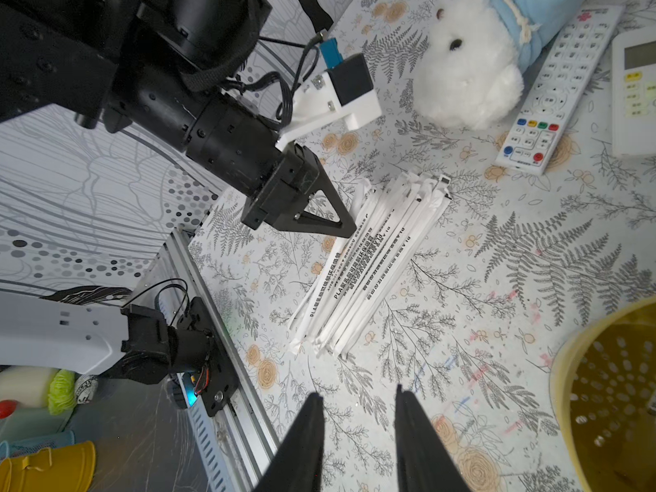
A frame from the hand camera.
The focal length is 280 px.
Which one's nearer to the gripper jaws — the soft toy or the long remote @ <582, 40>? Tell me briefly. Answer: The soft toy — that one's closer.
